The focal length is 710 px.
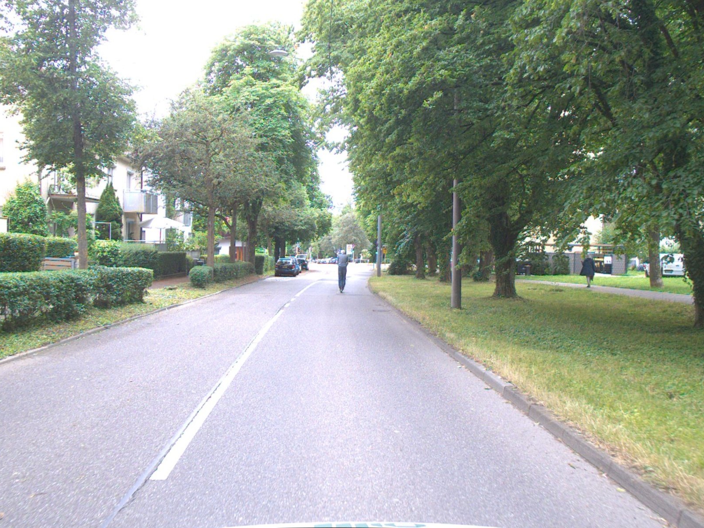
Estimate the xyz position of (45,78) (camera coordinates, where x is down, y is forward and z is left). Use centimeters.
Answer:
(-384, 1519, 664)

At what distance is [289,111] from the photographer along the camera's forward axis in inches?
2075

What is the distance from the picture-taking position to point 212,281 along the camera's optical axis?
3363cm

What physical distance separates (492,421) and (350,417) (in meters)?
1.36

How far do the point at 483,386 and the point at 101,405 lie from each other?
441 cm

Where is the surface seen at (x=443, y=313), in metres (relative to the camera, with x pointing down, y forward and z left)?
(1.18, 17.74, -2.28)

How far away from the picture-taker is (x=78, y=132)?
15961 millimetres

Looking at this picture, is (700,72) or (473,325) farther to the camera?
(473,325)

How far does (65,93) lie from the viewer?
49.6ft

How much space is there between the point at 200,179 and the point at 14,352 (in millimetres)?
23110

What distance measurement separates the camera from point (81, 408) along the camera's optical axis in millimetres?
7041

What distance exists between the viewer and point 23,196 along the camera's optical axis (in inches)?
1139

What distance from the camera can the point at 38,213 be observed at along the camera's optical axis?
28790mm

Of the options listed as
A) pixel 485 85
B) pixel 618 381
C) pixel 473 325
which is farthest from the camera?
pixel 473 325

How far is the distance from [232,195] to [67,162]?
1869cm

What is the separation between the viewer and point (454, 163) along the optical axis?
18766mm

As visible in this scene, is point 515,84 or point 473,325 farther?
point 473,325

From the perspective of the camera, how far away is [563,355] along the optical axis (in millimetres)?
10195

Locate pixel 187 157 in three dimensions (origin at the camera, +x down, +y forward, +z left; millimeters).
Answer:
(-4650, 32245, 7539)

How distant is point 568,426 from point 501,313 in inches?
507

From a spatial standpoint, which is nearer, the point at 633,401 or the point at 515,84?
the point at 633,401

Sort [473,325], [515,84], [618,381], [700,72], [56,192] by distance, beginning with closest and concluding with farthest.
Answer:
1. [618,381]
2. [700,72]
3. [515,84]
4. [473,325]
5. [56,192]

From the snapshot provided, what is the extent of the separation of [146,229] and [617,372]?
48.9 meters
